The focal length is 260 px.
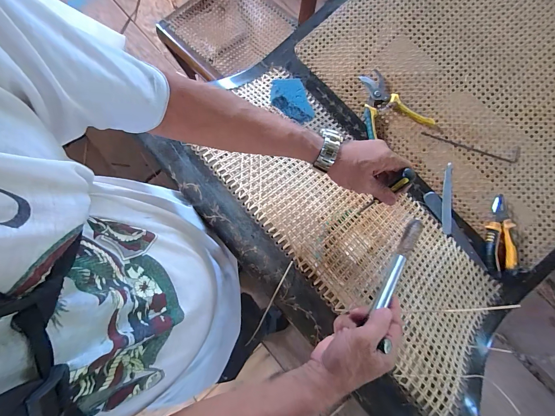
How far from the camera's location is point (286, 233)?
449 mm

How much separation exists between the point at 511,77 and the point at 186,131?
2.253 ft

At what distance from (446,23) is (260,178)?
555mm

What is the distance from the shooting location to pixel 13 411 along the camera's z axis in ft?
0.478

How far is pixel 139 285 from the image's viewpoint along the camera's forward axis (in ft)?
0.861

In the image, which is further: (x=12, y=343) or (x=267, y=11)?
(x=267, y=11)

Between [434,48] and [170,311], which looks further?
[434,48]

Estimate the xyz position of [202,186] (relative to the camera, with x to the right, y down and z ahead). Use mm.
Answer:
(-132, -38, 464)

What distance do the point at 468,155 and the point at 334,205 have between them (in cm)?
31.9

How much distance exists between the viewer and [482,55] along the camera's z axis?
1.896ft

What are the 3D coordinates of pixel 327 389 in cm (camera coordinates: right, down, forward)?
(5.6, 20.5, 29.8)

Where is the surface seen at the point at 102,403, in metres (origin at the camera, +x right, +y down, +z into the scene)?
(-0.160, 0.178, 0.241)

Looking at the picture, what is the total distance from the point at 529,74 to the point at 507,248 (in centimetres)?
38.2

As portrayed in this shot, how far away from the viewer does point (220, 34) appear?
1052mm

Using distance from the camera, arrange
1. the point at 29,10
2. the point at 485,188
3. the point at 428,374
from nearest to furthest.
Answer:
the point at 29,10 < the point at 428,374 < the point at 485,188

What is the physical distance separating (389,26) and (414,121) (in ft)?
0.767

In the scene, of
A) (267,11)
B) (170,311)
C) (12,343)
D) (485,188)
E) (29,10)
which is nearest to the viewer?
(12,343)

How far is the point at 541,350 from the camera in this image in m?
1.161

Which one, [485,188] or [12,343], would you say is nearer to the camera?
[12,343]

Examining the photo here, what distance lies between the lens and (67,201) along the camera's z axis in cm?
18.2

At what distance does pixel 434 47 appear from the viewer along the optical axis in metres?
0.588

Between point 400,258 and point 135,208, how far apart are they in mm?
379

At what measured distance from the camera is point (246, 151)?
37.5 centimetres
